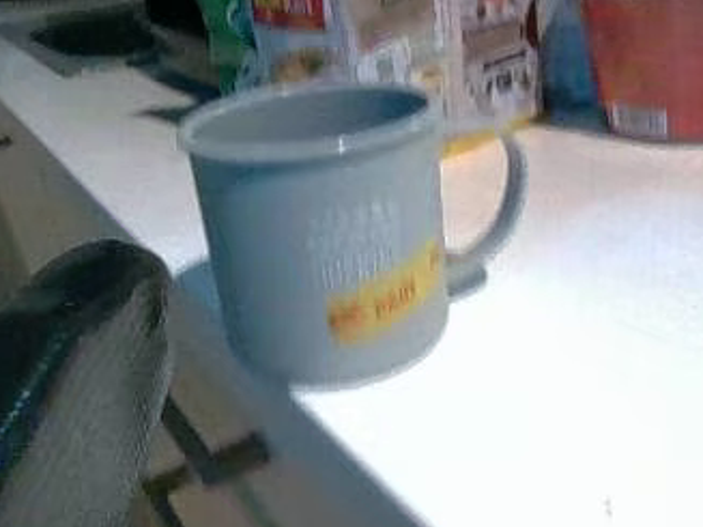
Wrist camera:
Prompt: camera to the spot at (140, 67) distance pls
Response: About 80.5 cm.

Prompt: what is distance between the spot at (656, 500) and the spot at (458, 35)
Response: About 29.2 cm.

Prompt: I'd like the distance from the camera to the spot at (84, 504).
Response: About 7.7 cm.

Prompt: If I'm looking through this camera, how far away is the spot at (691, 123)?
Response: About 42.8 cm.

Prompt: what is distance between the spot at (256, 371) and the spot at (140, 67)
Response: About 57.8 cm.

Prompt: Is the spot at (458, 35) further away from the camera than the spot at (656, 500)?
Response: Yep.

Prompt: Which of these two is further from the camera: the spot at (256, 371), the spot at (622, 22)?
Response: The spot at (622, 22).

